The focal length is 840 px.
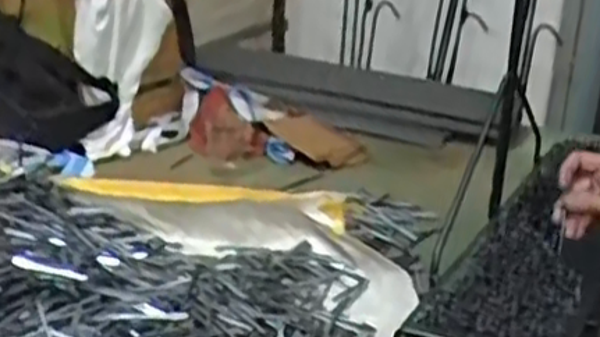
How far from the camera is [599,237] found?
857 millimetres

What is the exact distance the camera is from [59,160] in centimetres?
128.0

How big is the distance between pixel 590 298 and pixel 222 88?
842mm

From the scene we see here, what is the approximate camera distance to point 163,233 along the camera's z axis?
1042mm

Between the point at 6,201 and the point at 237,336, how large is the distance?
32.5cm

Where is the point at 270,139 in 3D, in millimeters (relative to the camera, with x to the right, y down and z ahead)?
(-47, -45, 1346)

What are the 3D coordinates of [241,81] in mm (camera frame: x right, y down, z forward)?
(-113, -169, 1639)

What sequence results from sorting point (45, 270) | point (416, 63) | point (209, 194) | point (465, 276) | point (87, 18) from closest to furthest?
point (45, 270)
point (465, 276)
point (209, 194)
point (87, 18)
point (416, 63)

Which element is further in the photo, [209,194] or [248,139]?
[248,139]

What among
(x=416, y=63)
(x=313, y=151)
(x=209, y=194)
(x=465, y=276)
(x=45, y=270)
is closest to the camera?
(x=45, y=270)

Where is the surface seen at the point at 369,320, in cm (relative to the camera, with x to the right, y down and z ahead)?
(7.2, 15.8, 87.0)

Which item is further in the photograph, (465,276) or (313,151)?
(313,151)

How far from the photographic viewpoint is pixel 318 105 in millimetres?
1570

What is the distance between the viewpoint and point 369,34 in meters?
2.249

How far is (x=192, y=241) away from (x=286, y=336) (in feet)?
0.943

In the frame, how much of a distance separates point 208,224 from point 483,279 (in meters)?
0.370

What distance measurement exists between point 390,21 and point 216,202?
1.480 meters

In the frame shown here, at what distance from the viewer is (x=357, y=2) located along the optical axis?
2223 millimetres

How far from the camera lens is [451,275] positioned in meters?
0.841

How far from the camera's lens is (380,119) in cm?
150.0

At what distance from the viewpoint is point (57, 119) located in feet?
4.418

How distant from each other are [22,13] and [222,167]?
41.9 centimetres
